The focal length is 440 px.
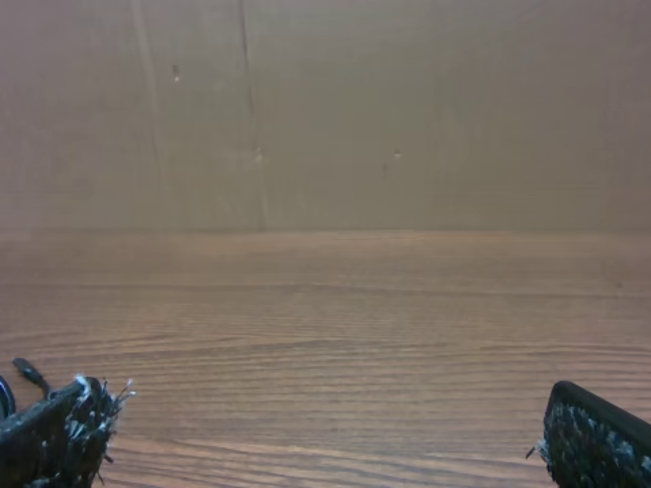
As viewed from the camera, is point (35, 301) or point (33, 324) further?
point (35, 301)

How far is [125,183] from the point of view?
657 mm

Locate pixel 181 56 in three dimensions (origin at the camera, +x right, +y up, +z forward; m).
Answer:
(-0.187, 0.243, 0.569)

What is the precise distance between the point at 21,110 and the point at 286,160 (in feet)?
1.269

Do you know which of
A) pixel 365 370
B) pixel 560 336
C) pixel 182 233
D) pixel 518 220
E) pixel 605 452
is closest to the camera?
pixel 605 452

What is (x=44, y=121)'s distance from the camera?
62.9 cm

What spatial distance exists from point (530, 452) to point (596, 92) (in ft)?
1.465

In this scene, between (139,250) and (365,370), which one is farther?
(139,250)

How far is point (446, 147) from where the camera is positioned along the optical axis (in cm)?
57.7

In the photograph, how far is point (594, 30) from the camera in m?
0.499

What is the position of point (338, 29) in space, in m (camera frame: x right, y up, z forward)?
(0.016, 0.262, 0.533)

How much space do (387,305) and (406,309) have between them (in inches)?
0.82

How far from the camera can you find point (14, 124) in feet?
2.090

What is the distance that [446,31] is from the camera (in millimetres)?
519

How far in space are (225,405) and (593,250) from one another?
0.475 metres

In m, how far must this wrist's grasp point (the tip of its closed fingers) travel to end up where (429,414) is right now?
0.258

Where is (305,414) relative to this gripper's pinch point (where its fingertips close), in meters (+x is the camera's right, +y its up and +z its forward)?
(-0.016, -0.094, 0.238)

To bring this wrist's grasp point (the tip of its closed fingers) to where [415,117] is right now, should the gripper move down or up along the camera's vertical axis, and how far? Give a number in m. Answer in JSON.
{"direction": "up", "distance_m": 0.198}

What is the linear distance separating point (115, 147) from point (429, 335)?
0.508 meters

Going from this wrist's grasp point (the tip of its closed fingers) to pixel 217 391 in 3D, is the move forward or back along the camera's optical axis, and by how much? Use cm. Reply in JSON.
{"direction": "forward", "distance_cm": 26.5}

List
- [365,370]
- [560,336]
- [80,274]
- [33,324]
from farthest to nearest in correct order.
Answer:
[80,274] → [33,324] → [560,336] → [365,370]

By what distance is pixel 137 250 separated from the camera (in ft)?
2.038

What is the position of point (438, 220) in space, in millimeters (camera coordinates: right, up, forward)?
(161, 34, 621)

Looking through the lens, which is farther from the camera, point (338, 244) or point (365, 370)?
point (338, 244)

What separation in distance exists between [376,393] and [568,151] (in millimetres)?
423

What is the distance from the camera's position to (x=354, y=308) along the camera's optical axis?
1.500 ft

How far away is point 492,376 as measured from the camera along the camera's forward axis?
0.356 meters
